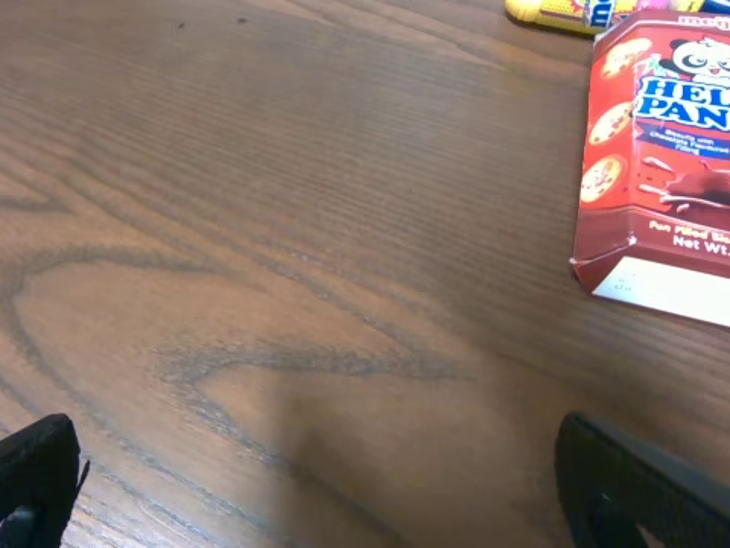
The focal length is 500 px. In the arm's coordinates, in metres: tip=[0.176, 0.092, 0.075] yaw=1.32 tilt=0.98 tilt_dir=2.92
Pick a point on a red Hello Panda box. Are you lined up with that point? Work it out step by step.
Red Hello Panda box: at (688, 230)
Where the gripper would land if lowered straight down: (322, 506)
Gap right in the picture: about 0.130 m
Gap up in the picture: about 0.083 m
Picture right, in the arm's axes = (cos(yaw), sin(yaw)) = (cos(1.32), sin(1.32)) = (0.248, 0.969)
Picture up, in the arm's axes = (-sin(yaw), cos(yaw)) = (-0.969, 0.248)
Move = gap right * picture right + gap up * picture up = 0.130 * (0.248, 0.969) + 0.083 * (-0.969, 0.248) = (-0.048, 0.147) m
Goal = tip + move = (0.176, 0.092) + (-0.048, 0.147) = (0.128, 0.239) m
Distance to move = sqrt((-0.048)^2 + 0.147^2) = 0.155 m
Lined up (within 0.02 m)? 0.155 >= 0.02, so no
